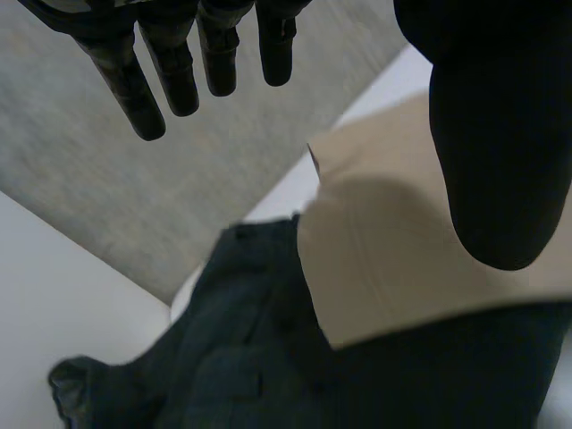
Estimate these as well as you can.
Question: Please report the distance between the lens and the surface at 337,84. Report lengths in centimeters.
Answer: The camera is 61.3 cm from the surface at 337,84.

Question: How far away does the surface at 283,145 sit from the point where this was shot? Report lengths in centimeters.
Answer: I'd say 61.1 cm.

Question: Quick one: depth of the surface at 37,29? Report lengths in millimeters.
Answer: The camera is 468 mm from the surface at 37,29.

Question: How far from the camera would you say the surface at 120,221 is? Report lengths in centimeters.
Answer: 56.1 cm, roughly.

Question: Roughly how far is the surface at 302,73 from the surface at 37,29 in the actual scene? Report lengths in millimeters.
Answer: 381 mm or so.

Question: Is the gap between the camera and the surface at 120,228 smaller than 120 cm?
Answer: Yes

